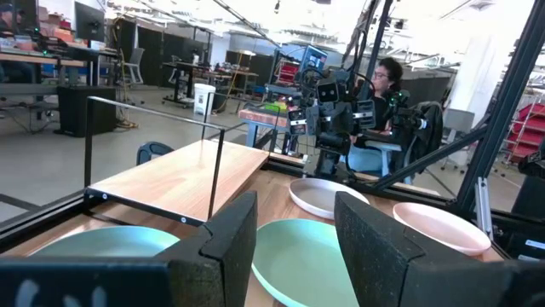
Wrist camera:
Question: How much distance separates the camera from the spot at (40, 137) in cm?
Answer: 307.5 cm

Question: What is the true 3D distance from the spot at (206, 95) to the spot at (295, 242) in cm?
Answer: 468.4 cm

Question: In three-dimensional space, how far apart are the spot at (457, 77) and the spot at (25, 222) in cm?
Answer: 502.8 cm

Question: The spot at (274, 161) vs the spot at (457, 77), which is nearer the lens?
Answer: the spot at (274, 161)

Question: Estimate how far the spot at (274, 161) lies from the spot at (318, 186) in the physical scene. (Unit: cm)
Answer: 17.9 cm

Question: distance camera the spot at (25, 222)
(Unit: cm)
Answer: 35.9 cm

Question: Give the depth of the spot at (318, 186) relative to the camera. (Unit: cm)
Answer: 71.7 cm

